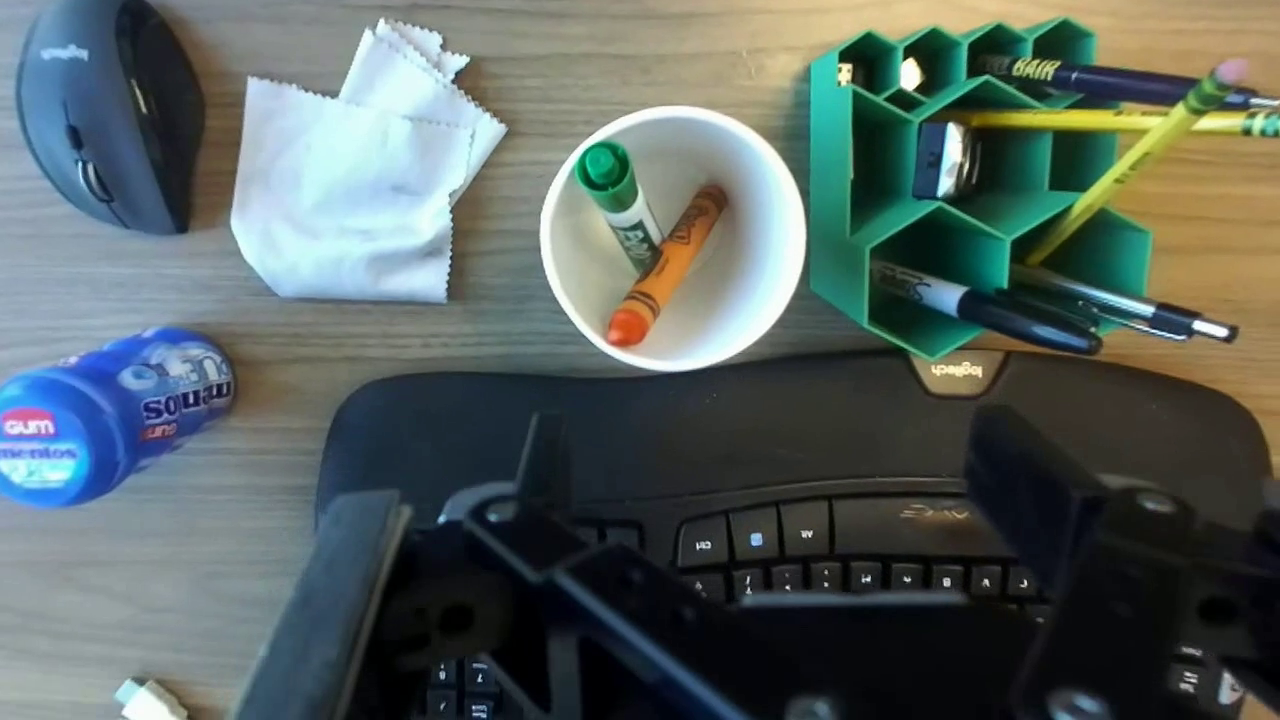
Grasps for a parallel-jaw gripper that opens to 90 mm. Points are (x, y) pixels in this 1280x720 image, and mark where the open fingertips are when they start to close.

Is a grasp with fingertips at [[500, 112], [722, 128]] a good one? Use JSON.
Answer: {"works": false, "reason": "finger_hits_object"}

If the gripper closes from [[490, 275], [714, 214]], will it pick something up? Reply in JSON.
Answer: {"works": true}

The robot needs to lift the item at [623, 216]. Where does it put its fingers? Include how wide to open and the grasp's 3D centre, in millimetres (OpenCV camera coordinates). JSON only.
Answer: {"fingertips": [[541, 150], [796, 142]], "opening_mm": 90, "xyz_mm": [11, -75, 258]}

